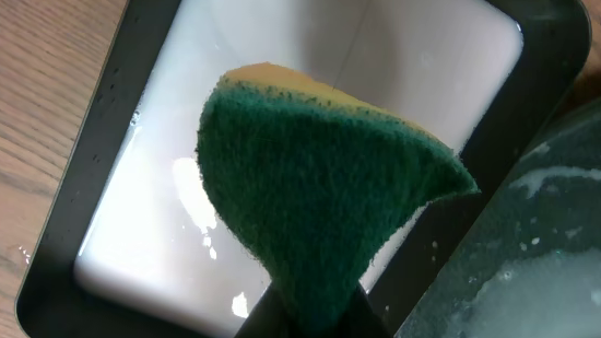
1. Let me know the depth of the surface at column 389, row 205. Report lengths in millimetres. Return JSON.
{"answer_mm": 68}
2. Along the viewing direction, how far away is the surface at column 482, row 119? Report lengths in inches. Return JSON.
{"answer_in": 7.8}
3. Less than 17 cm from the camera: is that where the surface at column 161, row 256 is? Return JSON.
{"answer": false}
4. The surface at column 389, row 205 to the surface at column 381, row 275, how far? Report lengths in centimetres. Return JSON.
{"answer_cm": 17.2}
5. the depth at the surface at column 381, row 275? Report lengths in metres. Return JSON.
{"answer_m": 0.226}
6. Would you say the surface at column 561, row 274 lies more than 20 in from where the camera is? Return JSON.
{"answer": false}
